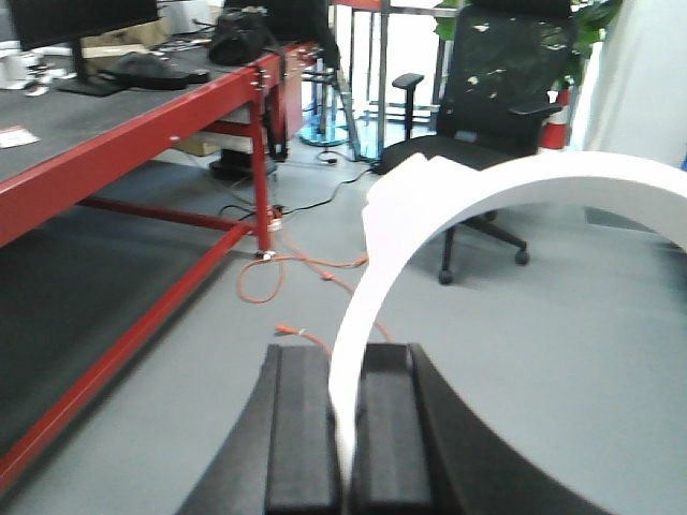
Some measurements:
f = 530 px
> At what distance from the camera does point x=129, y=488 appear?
~126 cm
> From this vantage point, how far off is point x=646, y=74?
~205 cm
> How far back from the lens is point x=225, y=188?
~262 cm
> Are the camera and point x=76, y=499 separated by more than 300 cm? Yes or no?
No
